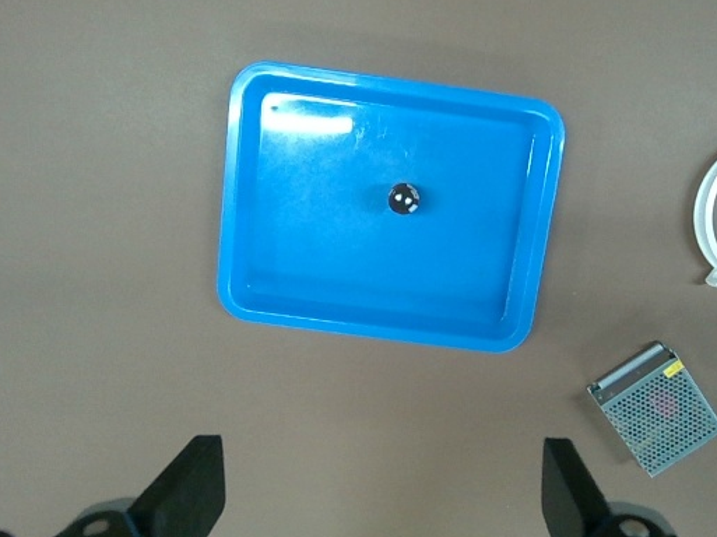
How far does the blue tray near 320,255 sit from the gripper fingertips (cm)? Roughly is fine.

44 cm

